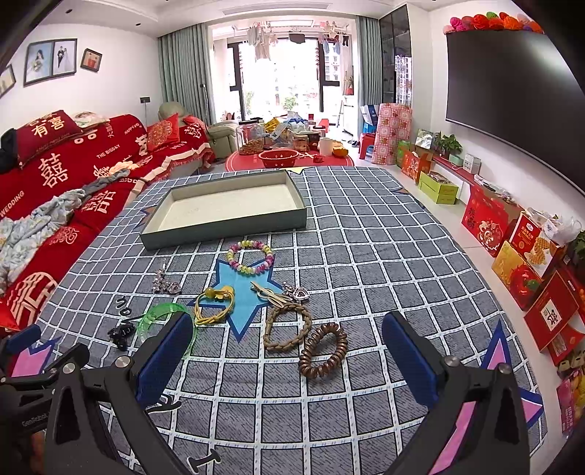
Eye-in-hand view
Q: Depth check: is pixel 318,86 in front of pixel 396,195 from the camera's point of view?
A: no
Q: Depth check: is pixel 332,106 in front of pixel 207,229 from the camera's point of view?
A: no
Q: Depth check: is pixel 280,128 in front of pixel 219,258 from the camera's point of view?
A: no
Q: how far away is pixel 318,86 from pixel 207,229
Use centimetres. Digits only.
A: 491.0
